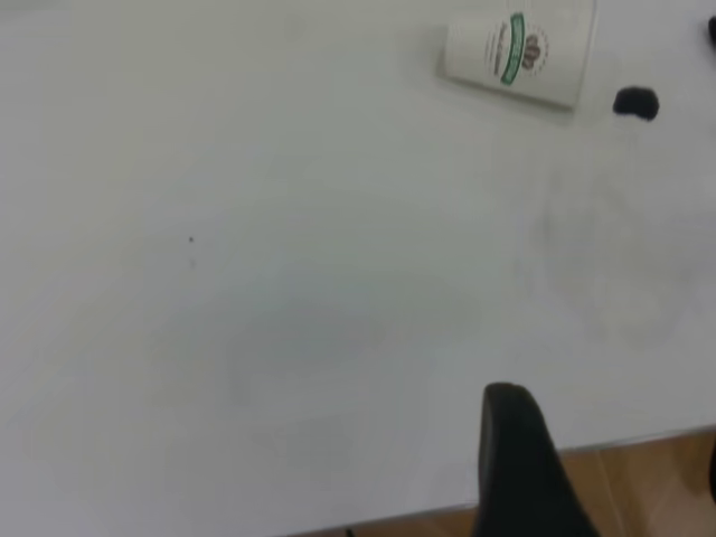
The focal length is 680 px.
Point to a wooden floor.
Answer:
[638,482]

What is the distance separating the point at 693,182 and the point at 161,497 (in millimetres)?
488

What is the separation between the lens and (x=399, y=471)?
48.0cm

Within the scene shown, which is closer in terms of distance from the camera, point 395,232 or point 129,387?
point 129,387

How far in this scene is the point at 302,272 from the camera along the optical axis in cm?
54.7

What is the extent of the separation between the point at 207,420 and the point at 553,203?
327 millimetres

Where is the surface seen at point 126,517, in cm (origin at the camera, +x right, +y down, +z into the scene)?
(-16.1, 16.2, 46.6)

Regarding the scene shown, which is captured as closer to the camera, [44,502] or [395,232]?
[44,502]

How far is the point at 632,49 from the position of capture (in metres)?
0.651

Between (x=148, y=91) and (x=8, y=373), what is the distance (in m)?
0.275

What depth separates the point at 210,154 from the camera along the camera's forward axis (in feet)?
1.958

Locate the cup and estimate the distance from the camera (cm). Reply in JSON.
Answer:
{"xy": [517, 50], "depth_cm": 57.0}

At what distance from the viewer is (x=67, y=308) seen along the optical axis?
1.748 feet

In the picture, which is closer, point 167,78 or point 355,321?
point 355,321

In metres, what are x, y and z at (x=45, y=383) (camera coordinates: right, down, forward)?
(-0.234, 0.078, 0.507)

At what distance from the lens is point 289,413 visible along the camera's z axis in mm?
497

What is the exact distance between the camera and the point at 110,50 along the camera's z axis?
0.648 meters

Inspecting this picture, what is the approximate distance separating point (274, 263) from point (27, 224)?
0.676 feet

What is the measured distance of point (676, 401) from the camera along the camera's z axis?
0.501 meters
